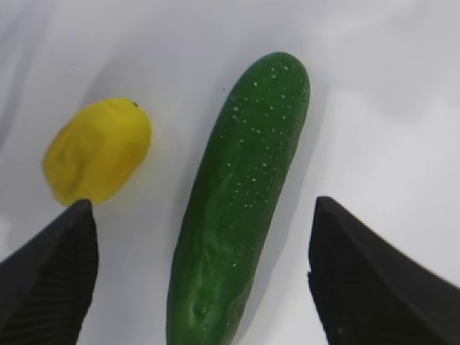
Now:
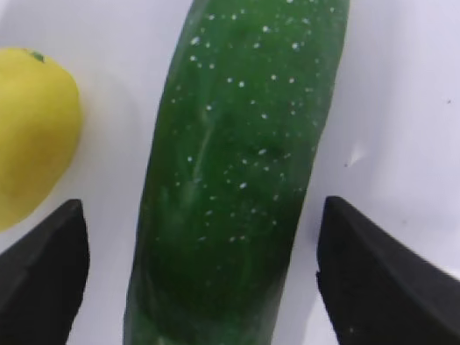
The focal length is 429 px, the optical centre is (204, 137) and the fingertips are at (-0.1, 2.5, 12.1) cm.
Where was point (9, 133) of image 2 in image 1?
[120, 145]
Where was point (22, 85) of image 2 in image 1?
[130, 118]
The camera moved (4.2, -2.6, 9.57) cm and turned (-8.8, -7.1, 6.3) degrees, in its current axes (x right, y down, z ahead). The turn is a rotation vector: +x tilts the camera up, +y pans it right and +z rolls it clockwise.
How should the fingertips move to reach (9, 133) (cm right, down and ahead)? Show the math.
In image 1: (120, 145)
Lens distortion: small
Corrected for the turn = (120, 145) rotated by (8.8, 7.1, -6.3) degrees = (171, 85)
Parallax in x = 171 - 9 = 162 px
Pixels from centre = 171 - 204 = -33 px
Depth = (focal length * move right - pixels from centre * move ahead) / parallax = (429 * 4.2 - (-33) * 9.57) / 162 = (1801.8 - (-315.81)) / 162 = 2117.61 / 162 = 13.1 cm
Right of the camera = (x - centre x) * depth / focal length = (9 - 204) * 13.1 / 429 = -6.0 cm
Down from the camera = (y - centre y) * depth / focal length = (133 - 137) * 13.1 / 429 = -0.1 cm
From the fingertips = (right, down, depth) - fingertips = (-6.0, -0.1, 13.1) - (-0.1, 2.5, 12.1) = (-5.9, -2.6, 1.0) cm
Is that point where the fingertips would close? no
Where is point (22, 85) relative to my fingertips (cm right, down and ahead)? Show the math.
In image 1: (130, 118)
Lens distortion: small
Corrected for the turn = (130, 118) rotated by (8.8, 7.1, -6.3) degrees = (178, 57)
Parallax in x = 178 - 22 = 156 px
Pixels from centre = 178 - 204 = -26 px
Depth = (focal length * move right - pixels from centre * move ahead) / parallax = (429 * 4.2 - (-26) * 9.57) / 156 = (1801.8 - (-248.82)) / 156 = 2050.62 / 156 = 13.1 cm
Right of the camera = (x - centre x) * depth / focal length = (22 - 204) * 13.1 / 429 = -5.6 cm
Down from the camera = (y - centre y) * depth / focal length = (85 - 137) * 13.1 / 429 = -1.6 cm
From the fingertips = (right, down, depth) - fingertips = (-5.6, -1.6, 13.1) - (-0.1, 2.5, 12.1) = (-5.5, -4.1, 1.0) cm
Is that point where the fingertips would close? no
